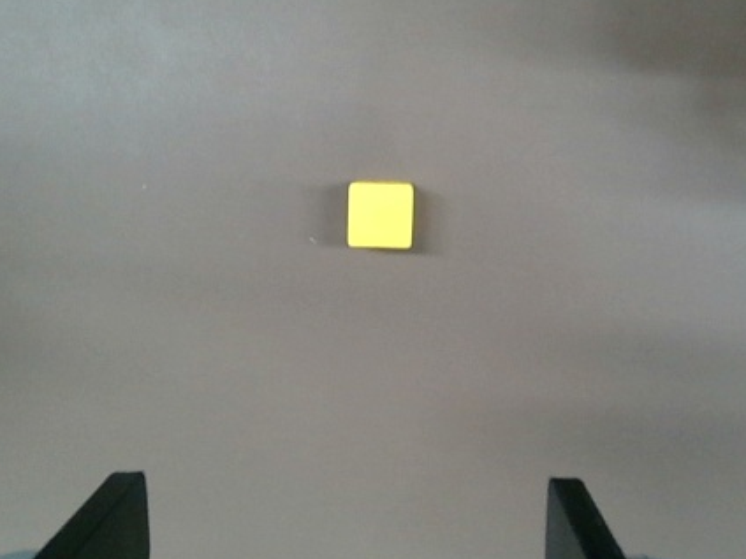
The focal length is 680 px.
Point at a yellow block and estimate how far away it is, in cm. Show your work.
Position in the image: (380, 208)
Opposite edges: (380, 181), (380, 246)
Size in pixels = 246 − 181 = 65 px
Real size ≈ 5.0 cm
Depth = focal length × real size ÷ size in pixels = 680 × 5.0 ÷ 65 = 52.3 cm
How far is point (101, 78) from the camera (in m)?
0.565
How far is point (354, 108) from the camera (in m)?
0.564
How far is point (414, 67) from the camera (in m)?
0.560
